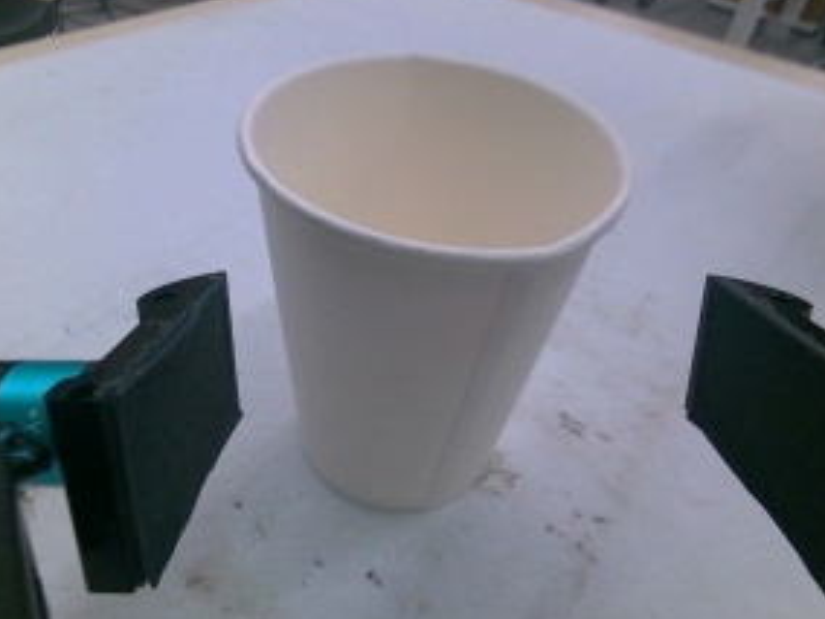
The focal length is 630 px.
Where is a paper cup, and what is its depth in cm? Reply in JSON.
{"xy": [431, 268], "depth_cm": 9.4}
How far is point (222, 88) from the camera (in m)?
0.334
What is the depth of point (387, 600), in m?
0.143
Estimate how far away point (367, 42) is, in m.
0.405
